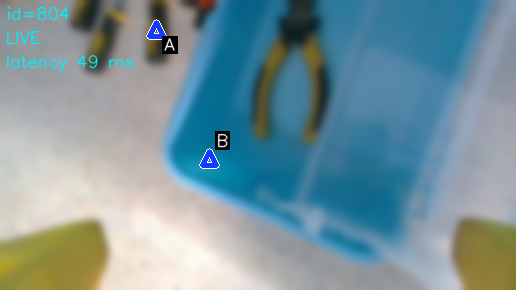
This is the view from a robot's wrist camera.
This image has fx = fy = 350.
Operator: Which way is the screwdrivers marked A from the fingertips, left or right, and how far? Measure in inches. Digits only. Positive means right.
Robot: -4.1
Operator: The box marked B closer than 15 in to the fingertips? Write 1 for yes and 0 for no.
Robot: 1
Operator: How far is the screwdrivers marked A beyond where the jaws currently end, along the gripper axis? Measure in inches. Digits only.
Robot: 9.1
